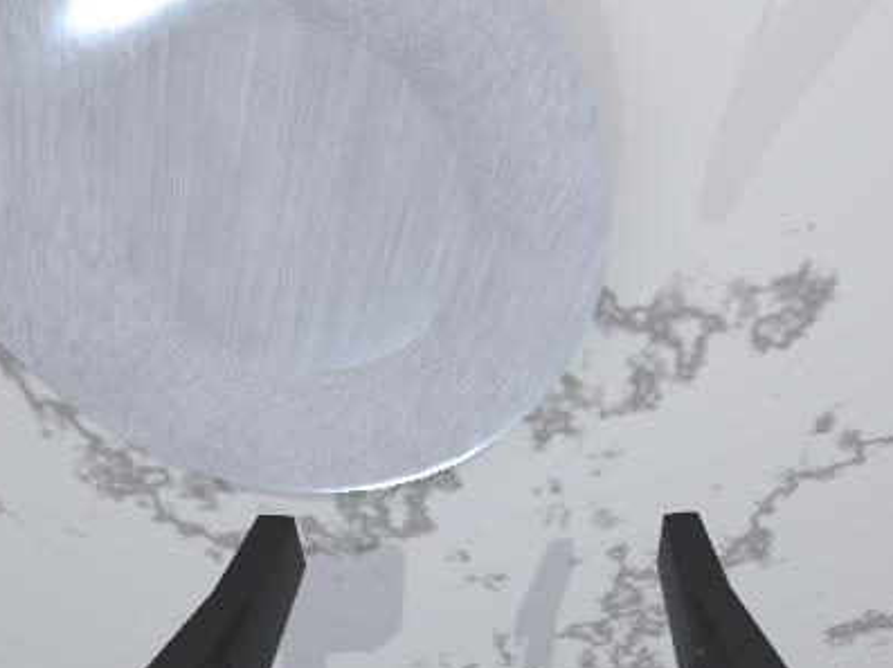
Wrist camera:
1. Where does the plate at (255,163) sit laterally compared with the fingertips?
5.1 centimeters to the left
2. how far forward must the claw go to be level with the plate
5.7 centimeters
